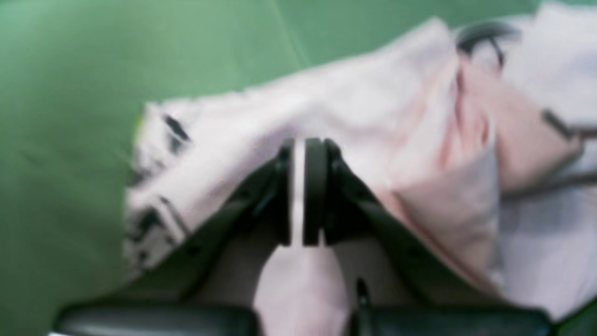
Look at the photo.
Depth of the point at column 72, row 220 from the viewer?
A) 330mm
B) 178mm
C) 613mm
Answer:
B
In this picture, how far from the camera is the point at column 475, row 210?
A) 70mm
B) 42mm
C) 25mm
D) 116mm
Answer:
D
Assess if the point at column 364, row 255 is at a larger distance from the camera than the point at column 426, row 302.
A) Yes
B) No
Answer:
A
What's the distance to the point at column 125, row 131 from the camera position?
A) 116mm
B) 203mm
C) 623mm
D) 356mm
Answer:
B
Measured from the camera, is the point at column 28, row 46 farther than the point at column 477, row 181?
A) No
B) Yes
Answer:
B
